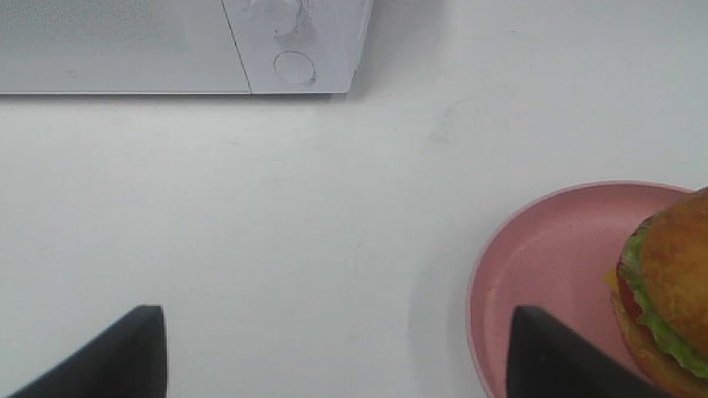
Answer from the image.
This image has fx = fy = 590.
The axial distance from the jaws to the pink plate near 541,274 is 246 mm.
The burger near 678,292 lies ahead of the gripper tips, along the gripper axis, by 153 mm.
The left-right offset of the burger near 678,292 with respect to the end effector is 170 mm to the right.
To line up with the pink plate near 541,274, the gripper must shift right.
